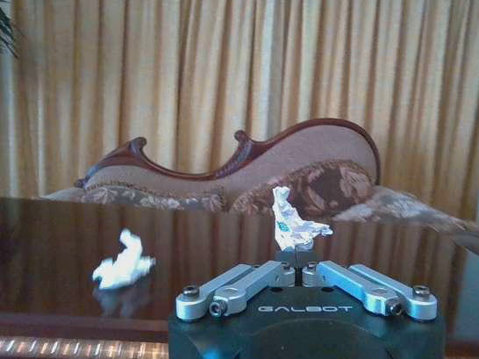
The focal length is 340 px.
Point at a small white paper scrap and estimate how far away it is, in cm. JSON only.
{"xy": [129, 267], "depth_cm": 41.3}
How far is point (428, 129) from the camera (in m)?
2.511
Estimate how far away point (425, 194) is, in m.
2.510
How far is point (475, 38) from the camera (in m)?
2.471
